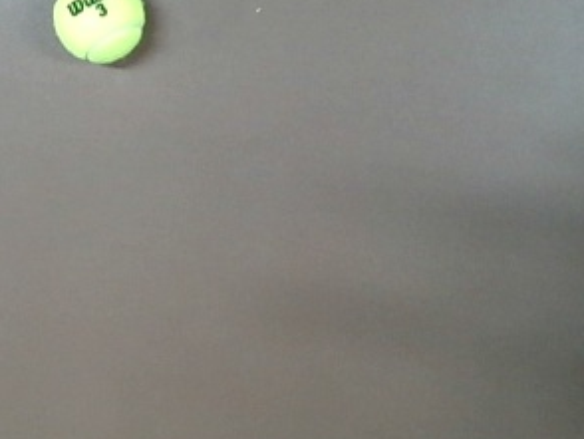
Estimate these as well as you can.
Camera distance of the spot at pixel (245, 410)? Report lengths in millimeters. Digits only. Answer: 685
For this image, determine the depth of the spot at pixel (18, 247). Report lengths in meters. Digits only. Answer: 0.639
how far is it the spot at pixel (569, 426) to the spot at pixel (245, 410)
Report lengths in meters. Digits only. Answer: 0.279
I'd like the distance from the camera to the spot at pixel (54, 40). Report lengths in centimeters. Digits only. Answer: 60.8
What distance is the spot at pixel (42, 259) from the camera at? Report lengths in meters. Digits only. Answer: 0.643
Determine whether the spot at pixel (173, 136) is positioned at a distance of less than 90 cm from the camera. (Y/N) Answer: Y
